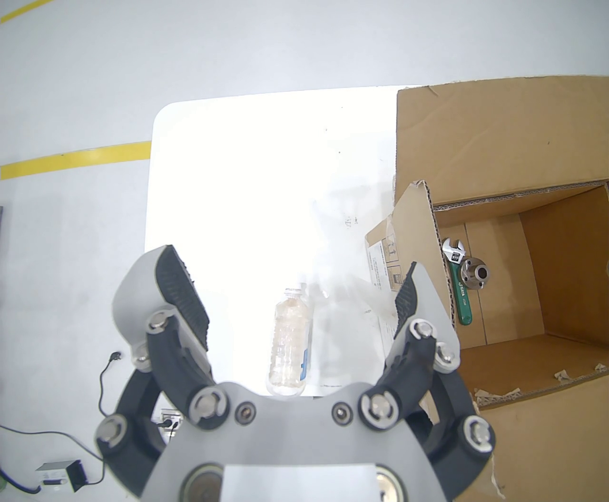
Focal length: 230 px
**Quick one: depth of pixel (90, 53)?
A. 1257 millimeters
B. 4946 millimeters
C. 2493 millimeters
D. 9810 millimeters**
A

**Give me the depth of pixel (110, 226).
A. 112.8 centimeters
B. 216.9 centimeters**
A

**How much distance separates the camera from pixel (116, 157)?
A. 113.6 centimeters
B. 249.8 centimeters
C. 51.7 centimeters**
A

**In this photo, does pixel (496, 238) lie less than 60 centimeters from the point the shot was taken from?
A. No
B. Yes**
B

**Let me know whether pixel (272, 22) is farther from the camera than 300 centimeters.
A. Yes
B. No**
B

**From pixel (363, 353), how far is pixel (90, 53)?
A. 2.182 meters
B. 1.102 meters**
A

